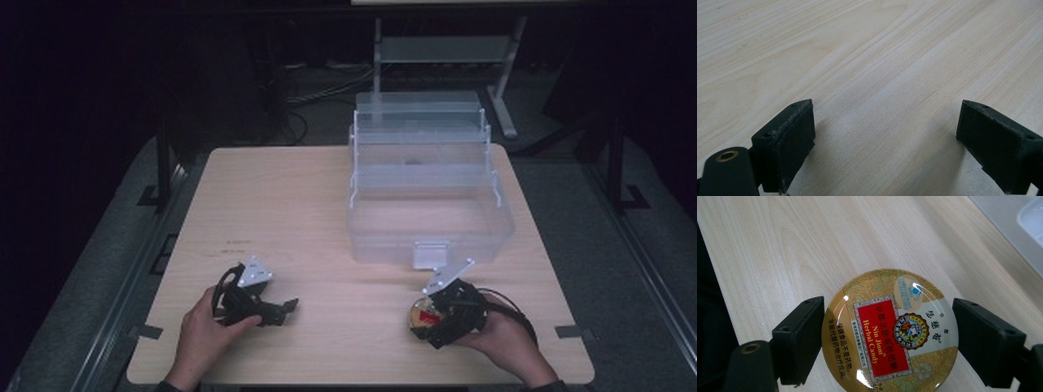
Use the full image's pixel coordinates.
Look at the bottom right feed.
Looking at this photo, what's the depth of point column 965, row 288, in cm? ~13.8 cm.
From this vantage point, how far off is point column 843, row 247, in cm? ~15.2 cm.
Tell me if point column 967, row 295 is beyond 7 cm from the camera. Yes.
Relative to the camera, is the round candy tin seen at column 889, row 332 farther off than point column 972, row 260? No.
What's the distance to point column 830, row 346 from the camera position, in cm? ~7.6 cm.
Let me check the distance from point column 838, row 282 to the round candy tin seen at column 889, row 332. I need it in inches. ~3.1 in.
